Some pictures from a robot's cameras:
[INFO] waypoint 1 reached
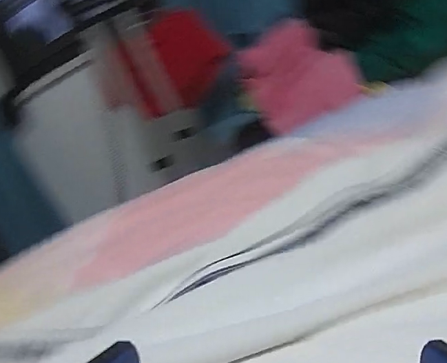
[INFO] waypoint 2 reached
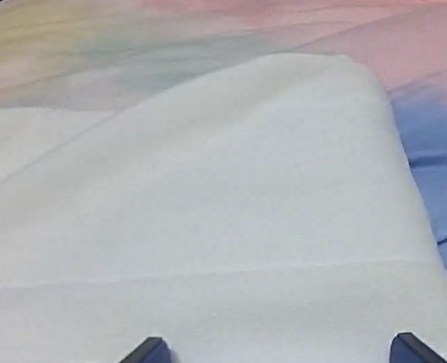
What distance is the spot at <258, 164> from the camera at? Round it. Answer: Roughly 0.2 m
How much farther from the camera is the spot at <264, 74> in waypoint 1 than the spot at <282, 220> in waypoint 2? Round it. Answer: 1.3 m
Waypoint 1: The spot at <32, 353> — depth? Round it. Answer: Roughly 0.5 m
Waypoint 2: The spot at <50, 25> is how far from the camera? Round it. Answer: Roughly 0.5 m
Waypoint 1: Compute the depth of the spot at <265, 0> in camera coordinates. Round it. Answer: Roughly 1.6 m
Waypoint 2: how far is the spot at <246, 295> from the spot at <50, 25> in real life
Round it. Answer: Roughly 0.5 m
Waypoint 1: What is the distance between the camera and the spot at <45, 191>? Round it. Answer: Roughly 1.9 m
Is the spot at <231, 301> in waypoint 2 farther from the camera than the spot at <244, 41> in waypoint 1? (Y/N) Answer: N
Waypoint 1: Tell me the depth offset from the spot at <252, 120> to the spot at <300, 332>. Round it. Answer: Roughly -1.2 m
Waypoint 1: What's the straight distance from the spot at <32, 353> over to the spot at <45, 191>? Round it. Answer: Roughly 1.5 m
